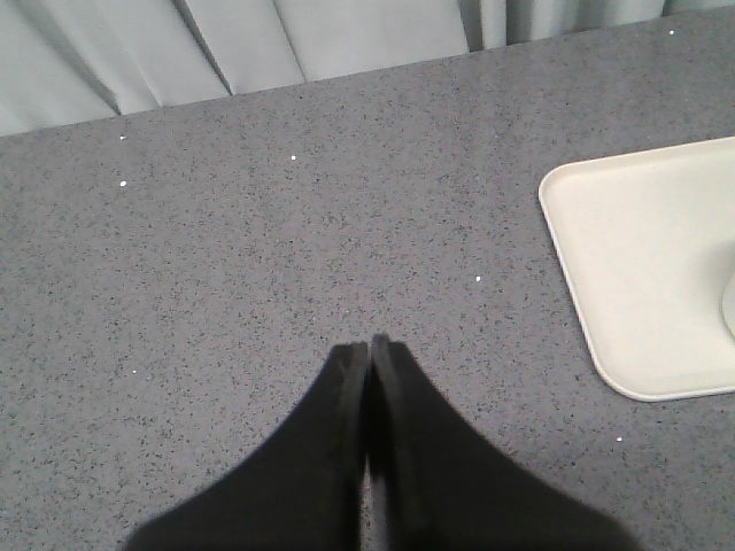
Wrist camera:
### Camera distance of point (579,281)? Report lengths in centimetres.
Approximately 44.8 centimetres.

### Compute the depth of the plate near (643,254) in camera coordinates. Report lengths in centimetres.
Somewhere near 45.3 centimetres.

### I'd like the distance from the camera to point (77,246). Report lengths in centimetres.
About 56.6 centimetres.

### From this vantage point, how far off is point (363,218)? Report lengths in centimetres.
52.6 centimetres or so.

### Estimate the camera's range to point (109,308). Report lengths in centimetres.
I'd say 51.5 centimetres.

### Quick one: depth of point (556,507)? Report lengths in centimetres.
Approximately 6.3 centimetres.

